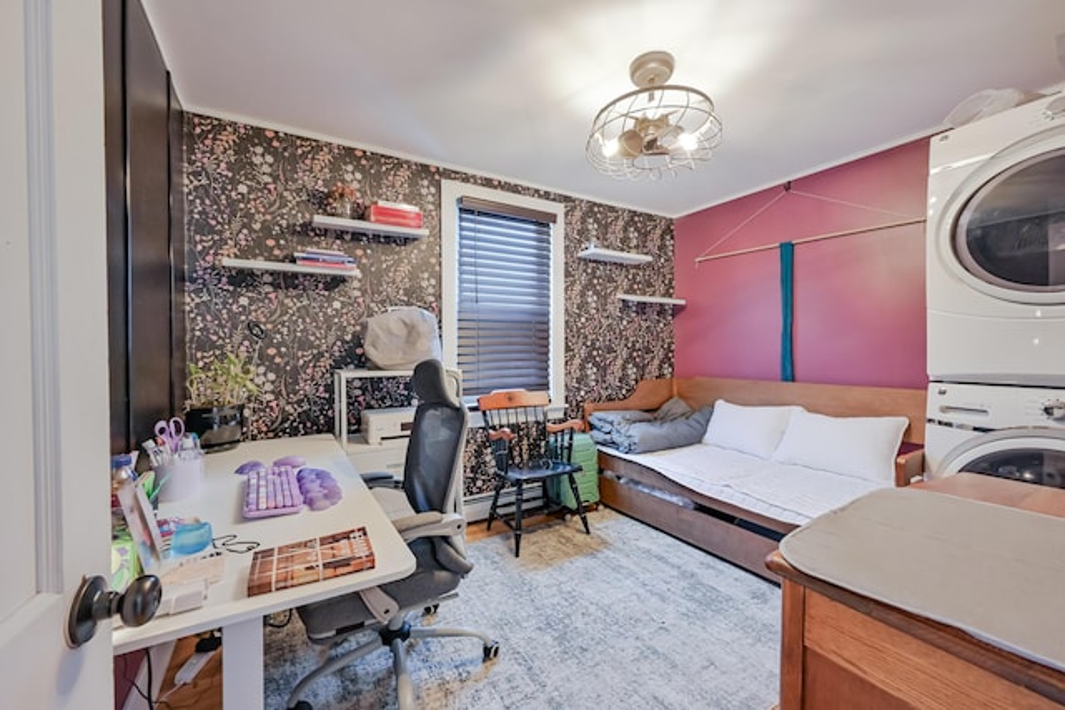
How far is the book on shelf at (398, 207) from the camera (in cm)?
258.6
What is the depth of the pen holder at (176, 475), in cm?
145.3
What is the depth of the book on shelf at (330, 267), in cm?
237.9
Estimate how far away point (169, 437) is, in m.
1.539
